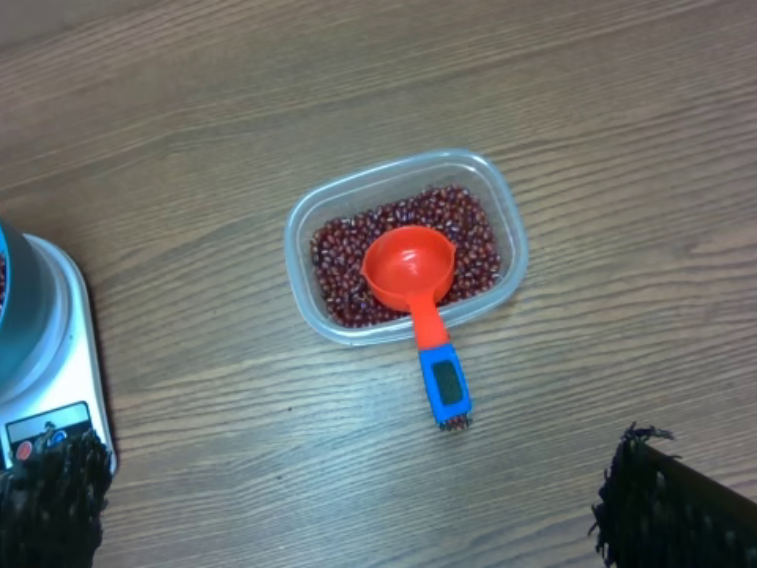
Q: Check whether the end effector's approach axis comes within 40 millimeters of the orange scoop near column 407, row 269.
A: no
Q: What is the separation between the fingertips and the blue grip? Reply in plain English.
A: Measured at the fingertips, my distance to the blue grip is 208 millimeters.
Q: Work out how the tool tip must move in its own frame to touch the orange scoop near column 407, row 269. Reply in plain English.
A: In the end effector's own frame, reaching the orange scoop near column 407, row 269 takes a move of 31 millimeters right, 79 millimeters down and 279 millimeters forward.
